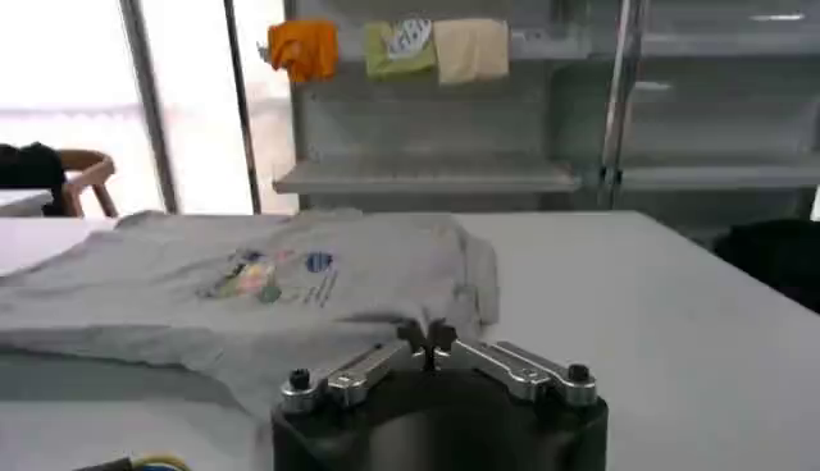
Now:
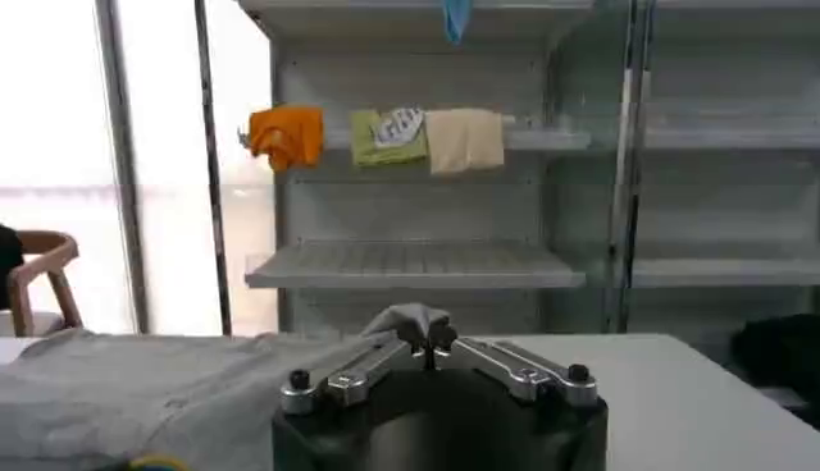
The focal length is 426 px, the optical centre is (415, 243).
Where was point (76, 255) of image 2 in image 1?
[114, 171]
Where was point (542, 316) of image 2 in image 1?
hidden
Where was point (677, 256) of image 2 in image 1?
[670, 164]
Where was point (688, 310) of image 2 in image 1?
[680, 217]
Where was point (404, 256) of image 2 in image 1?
[415, 165]
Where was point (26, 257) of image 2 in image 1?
[68, 174]
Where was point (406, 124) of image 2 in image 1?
[416, 35]
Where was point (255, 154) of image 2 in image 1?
[275, 67]
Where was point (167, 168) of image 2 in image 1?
[186, 86]
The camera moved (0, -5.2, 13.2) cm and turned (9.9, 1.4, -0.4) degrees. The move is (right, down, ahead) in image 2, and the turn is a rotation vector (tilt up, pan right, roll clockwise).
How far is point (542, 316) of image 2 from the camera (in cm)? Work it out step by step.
Same point in image 1: hidden, so can't triangulate
Estimated depth ≈ 148.3 cm
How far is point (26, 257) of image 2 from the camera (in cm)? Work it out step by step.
Same point in image 1: (68, 174)
Lens distortion: small
With the camera's turn undone = (68, 174) rotated by (-9.9, -1.4, 0.4) degrees = (55, 245)
Shift in x = 55 - 26 = 29 px
Pixels from centre = 55 - 415 = -360 px
Depth = (focal length * move right - pixels from centre * move ahead) / shift = (426 * 0 - (-360) * 13.2) / 29 = (0 - (-4752)) / 29 = 4752 / 29 = 163.9 cm
